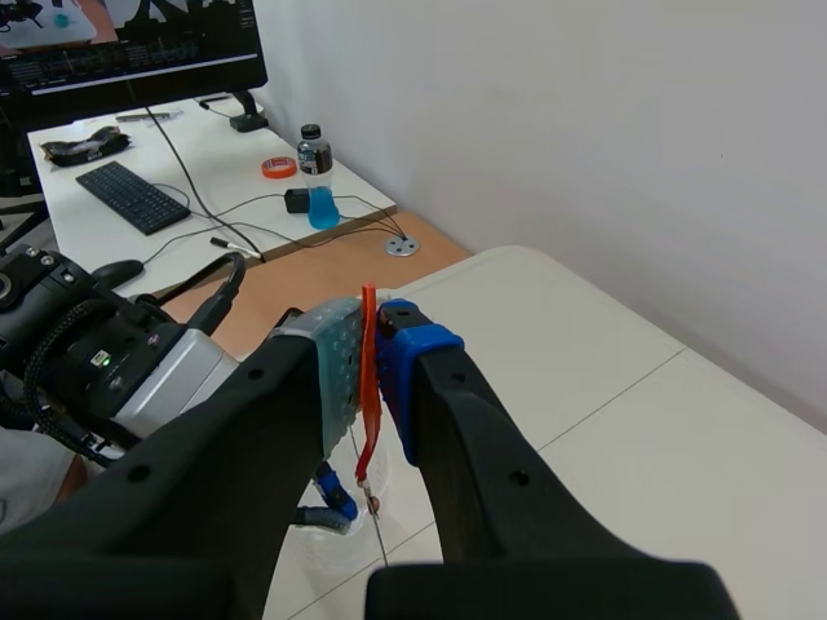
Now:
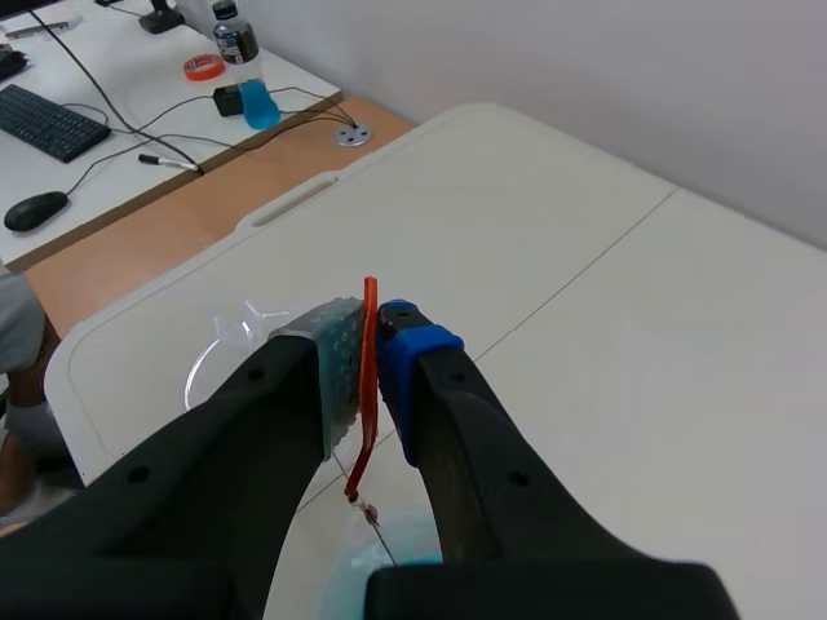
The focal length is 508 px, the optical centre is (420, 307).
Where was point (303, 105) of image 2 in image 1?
[360, 213]
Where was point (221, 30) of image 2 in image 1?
[304, 146]
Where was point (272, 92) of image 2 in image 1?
[335, 198]
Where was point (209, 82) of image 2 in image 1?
[282, 181]
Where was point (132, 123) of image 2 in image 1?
[210, 209]
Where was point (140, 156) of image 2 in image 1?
[212, 239]
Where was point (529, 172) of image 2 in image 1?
[557, 314]
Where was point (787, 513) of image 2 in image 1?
out of view
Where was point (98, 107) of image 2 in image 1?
[183, 191]
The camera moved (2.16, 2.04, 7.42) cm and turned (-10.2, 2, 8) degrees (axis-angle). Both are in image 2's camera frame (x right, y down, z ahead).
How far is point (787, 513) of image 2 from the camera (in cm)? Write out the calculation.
Match in image 1: out of view, so can't triangulate
Depth ≈ 30.6 cm
